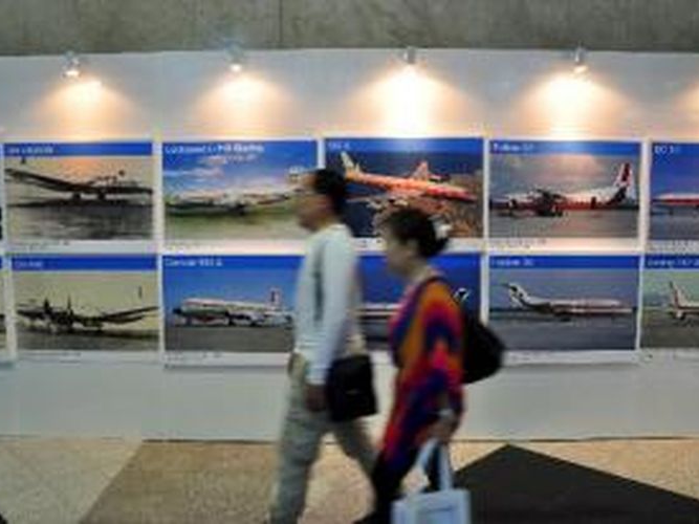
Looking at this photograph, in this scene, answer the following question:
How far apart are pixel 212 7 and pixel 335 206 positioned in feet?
7.75

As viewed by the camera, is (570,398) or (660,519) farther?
(570,398)

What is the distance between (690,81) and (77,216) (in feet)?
11.7

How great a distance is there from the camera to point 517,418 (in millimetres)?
5105

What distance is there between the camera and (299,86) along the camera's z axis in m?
4.91

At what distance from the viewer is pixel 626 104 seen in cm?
497

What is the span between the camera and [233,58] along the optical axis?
4.87m

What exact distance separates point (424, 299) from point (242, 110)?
2506 mm

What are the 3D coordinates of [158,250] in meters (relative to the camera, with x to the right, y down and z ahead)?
(-1.09, -0.06, 4.99)

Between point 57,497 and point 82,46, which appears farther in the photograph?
point 82,46

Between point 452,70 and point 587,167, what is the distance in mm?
936

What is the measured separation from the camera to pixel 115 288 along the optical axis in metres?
5.03

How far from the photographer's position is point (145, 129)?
496 centimetres

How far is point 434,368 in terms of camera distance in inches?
108

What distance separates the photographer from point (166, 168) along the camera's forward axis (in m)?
4.93

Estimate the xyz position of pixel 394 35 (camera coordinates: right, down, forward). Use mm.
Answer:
(266, -1340, 5170)

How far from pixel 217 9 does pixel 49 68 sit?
3.37 ft

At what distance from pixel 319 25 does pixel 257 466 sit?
8.43ft

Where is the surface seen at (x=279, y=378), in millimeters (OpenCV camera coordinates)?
(-407, 676, 5056)

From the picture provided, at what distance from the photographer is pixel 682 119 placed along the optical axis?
500 cm
